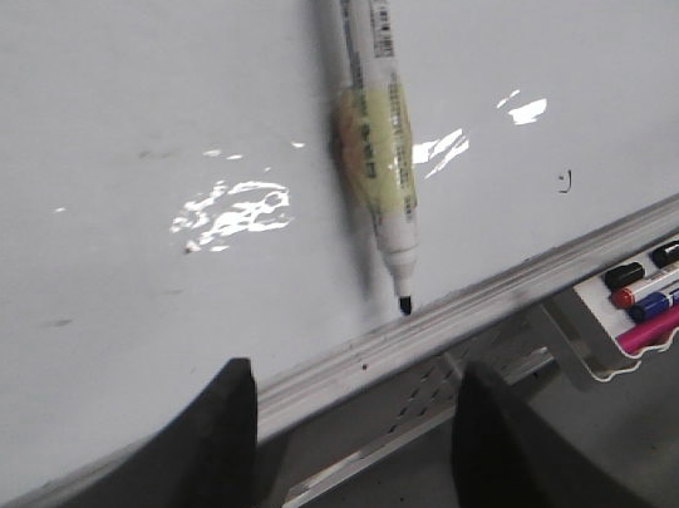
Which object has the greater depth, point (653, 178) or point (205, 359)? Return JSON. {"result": "point (653, 178)"}
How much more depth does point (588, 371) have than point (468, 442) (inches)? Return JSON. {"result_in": 15.4}
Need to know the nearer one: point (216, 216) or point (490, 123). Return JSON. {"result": "point (216, 216)"}
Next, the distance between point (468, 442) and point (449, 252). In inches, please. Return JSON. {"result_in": 6.7}
